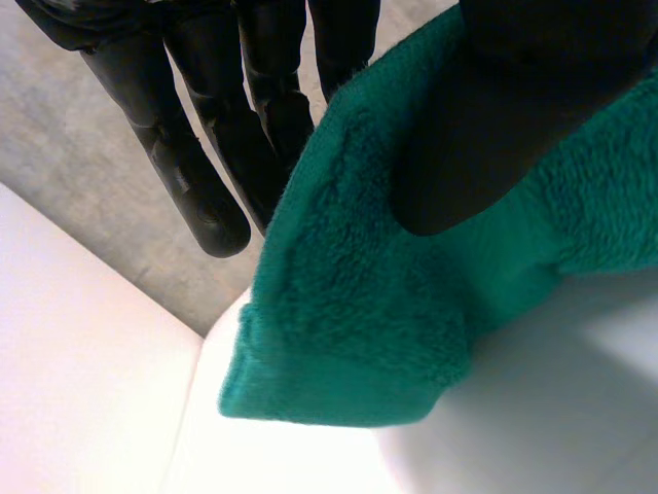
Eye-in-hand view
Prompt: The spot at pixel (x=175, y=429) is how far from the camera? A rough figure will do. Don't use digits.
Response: four hundred thirty-nine millimetres

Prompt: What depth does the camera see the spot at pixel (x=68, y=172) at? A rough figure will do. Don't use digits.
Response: five hundred sixty-eight millimetres

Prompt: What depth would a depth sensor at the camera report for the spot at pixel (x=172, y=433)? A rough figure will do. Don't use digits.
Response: four hundred thirty-one millimetres

